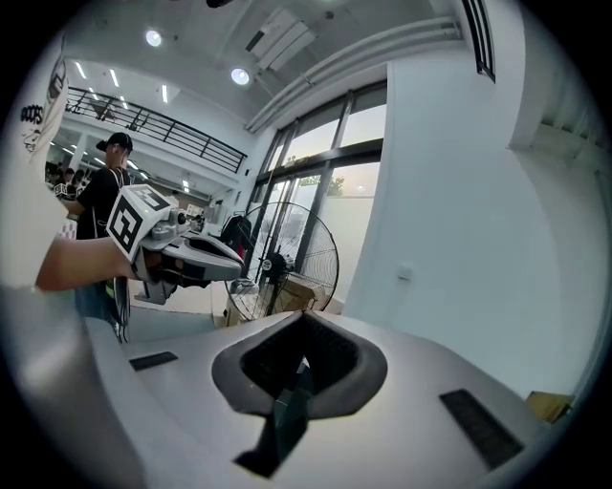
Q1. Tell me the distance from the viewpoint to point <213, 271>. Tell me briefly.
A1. Point <213, 271> appears at a camera distance of 0.16 metres.

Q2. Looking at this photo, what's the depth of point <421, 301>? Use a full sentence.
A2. From where the picture was taken, point <421, 301> is about 0.77 metres away.

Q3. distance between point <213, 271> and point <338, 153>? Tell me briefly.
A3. The distance separating point <213, 271> and point <338, 153> is roughly 2.30 metres.

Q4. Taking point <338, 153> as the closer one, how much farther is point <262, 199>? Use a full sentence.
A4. Measured from the camera, point <262, 199> sits behind point <338, 153> by 1.45 metres.

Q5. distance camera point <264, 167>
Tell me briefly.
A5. The image puts point <264, 167> at a depth of 3.78 metres.

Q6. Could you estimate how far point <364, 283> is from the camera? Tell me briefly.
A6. In camera coordinates, point <364, 283> has a depth of 1.07 metres.

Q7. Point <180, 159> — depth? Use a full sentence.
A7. From the viewpoint of this photo, point <180, 159> is 2.96 metres away.

